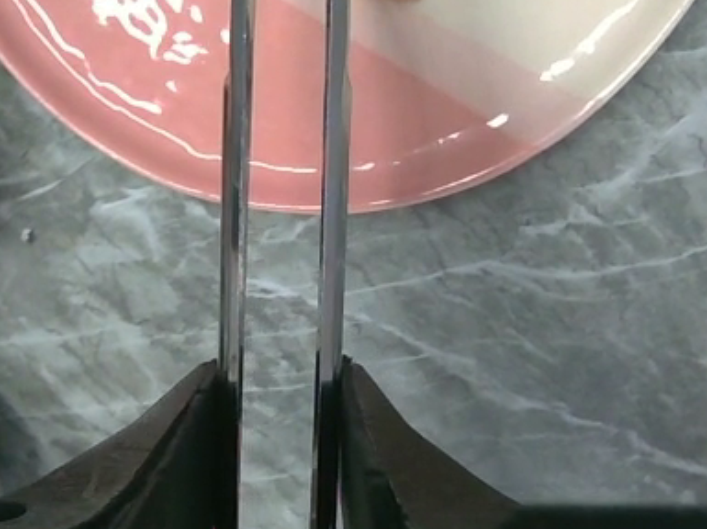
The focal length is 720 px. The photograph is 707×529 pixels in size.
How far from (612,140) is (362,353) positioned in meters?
0.096

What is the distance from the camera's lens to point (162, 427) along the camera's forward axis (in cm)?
10.3

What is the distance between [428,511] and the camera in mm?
75

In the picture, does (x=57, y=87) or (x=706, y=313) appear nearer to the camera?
(x=57, y=87)

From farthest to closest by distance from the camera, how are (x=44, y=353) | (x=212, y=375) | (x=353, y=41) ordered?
1. (x=44, y=353)
2. (x=353, y=41)
3. (x=212, y=375)

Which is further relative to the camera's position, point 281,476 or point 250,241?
point 281,476

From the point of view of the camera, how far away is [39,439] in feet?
0.819

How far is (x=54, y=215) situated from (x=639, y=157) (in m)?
0.174

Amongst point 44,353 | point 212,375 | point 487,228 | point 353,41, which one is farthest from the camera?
point 44,353

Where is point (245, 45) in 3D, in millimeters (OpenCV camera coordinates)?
(-28, -56, 185)

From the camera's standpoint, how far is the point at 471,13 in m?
0.187

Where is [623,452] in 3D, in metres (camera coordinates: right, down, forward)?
(0.087, 0.061, 0.236)

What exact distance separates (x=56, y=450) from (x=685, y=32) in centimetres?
23.8

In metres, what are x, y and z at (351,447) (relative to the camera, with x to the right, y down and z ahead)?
(0.000, 0.027, 0.104)

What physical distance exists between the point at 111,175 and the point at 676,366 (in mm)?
182

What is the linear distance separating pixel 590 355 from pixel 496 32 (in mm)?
101

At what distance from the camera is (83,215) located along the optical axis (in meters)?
0.220

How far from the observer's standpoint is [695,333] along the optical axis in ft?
0.726

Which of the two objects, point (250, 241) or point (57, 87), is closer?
point (57, 87)

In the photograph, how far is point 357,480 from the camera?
86mm

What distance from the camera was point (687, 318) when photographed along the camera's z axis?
22.0 centimetres

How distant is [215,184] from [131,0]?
0.175 feet

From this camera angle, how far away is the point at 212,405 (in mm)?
121
